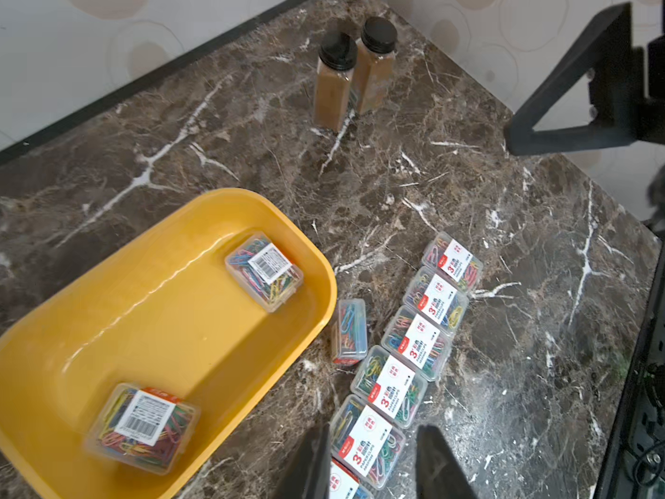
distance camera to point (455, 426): 13.0 inches.
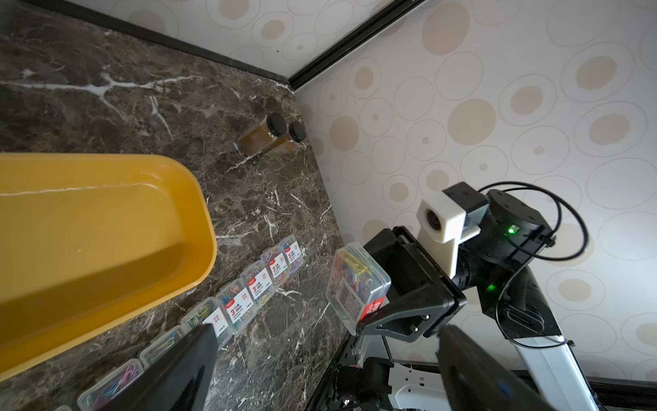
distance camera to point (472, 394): 3.0 inches.
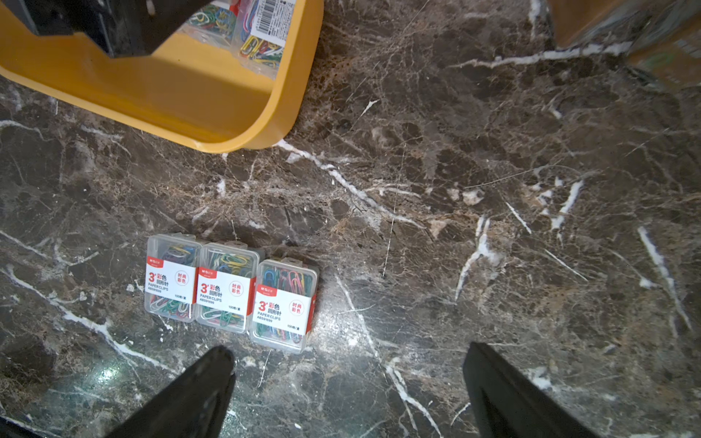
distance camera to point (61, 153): 9.9 inches.
